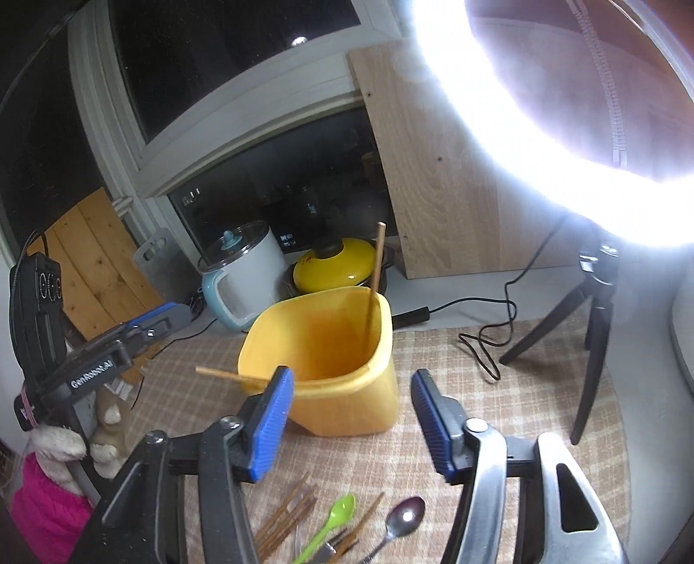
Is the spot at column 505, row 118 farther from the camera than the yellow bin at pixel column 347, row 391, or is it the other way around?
The spot at column 505, row 118.
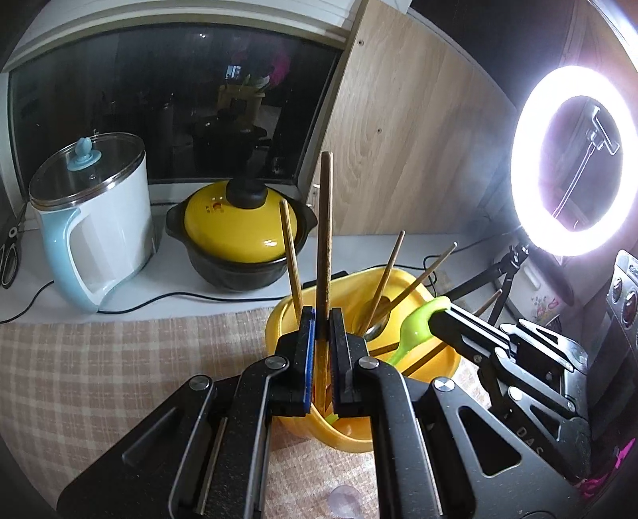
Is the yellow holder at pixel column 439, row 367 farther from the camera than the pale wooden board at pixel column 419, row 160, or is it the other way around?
The pale wooden board.
